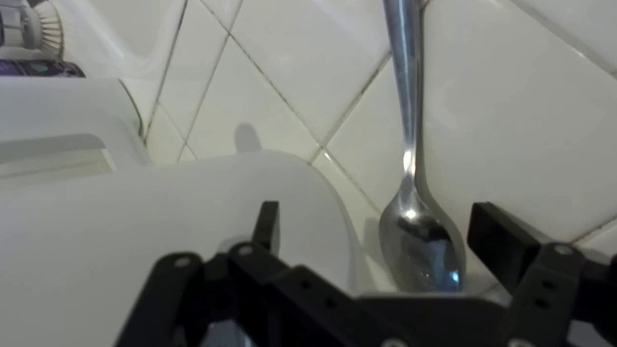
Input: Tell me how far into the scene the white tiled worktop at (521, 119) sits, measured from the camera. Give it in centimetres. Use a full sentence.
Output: Along the camera's viewing axis, the white tiled worktop at (521, 119) is 14.2 centimetres out.
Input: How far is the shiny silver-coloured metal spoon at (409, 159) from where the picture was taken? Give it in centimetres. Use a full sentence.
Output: The picture puts the shiny silver-coloured metal spoon at (409, 159) at a depth of 17.5 centimetres.
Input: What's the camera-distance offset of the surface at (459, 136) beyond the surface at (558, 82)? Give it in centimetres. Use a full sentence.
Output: The camera's distance to the surface at (459, 136) is greater than its distance to the surface at (558, 82) by 2.7 centimetres.
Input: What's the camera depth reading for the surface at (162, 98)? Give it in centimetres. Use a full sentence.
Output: Measured from the camera, the surface at (162, 98) is 32.8 centimetres away.
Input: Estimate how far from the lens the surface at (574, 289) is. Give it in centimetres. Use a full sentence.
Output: In camera coordinates, the surface at (574, 289) has a depth of 8.9 centimetres.
